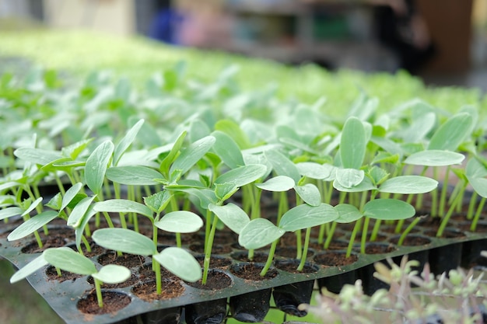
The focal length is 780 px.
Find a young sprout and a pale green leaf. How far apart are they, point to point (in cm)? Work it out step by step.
Young sprout: at (75, 267), depth ~ 47.6 cm
Pale green leaf: at (180, 263), depth ~ 45.6 cm
Difference in the image plane ~ 6.5 cm
Depth difference = 47.6 - 45.6 = 2.0 cm
Distance = sqrt(difference in the image plane**2 + depth difference**2) = sqrt(6.5**2 + 2.0**2) = 6.8 cm
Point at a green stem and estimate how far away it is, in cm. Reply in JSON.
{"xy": [208, 250], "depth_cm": 53.0}
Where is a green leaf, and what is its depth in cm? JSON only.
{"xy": [124, 241], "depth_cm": 47.6}
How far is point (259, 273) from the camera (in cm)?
55.9
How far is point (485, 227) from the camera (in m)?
0.667
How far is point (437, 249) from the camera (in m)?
0.622
